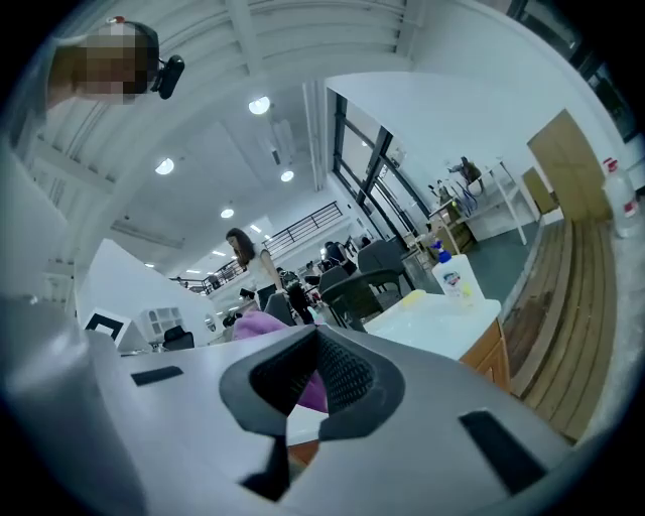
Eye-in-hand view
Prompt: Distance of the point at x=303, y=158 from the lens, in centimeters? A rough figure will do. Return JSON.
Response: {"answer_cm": 489}

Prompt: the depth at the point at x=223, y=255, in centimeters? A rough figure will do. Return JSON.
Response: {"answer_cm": 575}

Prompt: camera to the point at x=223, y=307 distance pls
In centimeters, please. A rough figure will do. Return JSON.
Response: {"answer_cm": 498}

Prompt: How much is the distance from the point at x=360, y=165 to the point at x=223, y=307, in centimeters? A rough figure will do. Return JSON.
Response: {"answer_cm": 673}

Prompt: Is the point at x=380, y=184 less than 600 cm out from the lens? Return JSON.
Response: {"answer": true}

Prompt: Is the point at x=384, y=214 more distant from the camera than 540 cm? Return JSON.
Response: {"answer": false}

